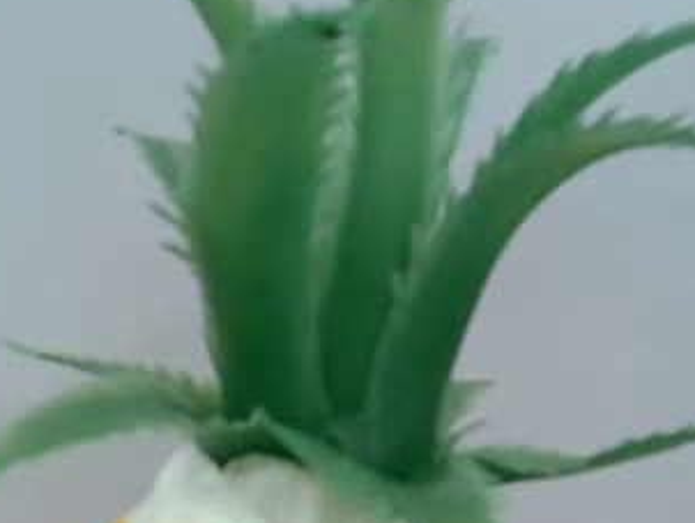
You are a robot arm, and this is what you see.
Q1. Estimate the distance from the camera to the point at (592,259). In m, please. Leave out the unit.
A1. 0.272

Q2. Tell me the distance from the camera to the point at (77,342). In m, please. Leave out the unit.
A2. 0.339

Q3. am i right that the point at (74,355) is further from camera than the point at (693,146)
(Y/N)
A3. Y.

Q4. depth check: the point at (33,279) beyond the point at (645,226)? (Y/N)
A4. Y.

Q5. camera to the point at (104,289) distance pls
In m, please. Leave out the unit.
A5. 0.322

